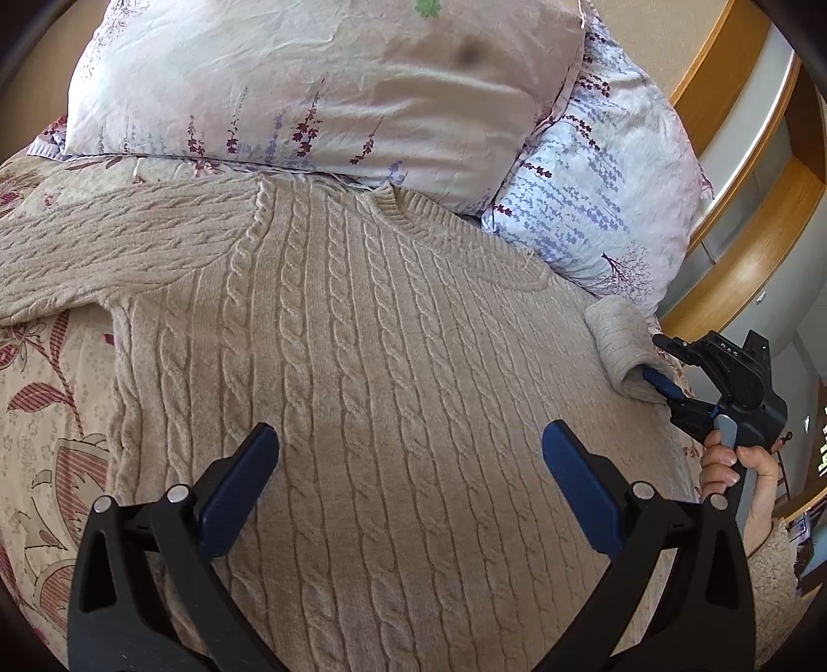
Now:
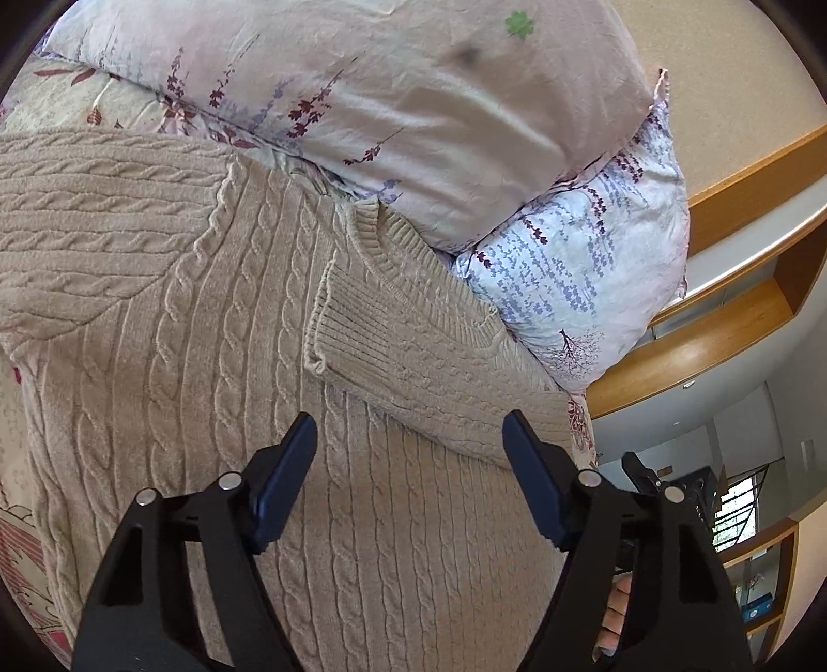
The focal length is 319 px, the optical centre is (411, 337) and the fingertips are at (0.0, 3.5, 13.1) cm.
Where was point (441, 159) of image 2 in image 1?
[425, 132]
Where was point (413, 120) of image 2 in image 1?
[387, 109]
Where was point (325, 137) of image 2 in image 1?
[327, 146]
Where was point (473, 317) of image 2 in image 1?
[513, 262]
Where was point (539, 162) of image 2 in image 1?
[510, 108]
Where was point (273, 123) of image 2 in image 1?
[283, 150]
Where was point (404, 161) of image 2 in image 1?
[397, 144]
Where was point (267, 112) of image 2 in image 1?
[276, 142]
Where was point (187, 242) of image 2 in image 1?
[240, 232]
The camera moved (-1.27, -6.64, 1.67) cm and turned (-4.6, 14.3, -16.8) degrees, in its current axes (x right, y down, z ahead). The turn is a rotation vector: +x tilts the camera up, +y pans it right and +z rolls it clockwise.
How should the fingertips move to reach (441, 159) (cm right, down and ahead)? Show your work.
Same point in image 1: (425, 132)
Lens distortion: too large to triangulate
Depth by eye ≈ 21.6 cm
Right of the camera ≈ 2.2 cm
Down from the camera ≈ -13.6 cm
From the fingertips = (right, down, depth) − fingertips = (2.2, -13.6, 21.6) − (0.0, 3.5, 13.1) = (2.2, -17.1, 8.5) cm
Between the fingers? no
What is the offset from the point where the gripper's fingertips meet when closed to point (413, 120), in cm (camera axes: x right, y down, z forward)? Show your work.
Same point in image 1: (387, 109)
Lens distortion: too large to triangulate
Depth by eye ≈ 17.9 cm
Right of the camera ≈ 0.1 cm
Down from the camera ≈ -14.7 cm
From the fingertips = (right, down, depth) − fingertips = (0.1, -14.7, 17.9) − (0.0, 3.5, 13.1) = (0.1, -18.2, 4.8) cm
Between the fingers? no
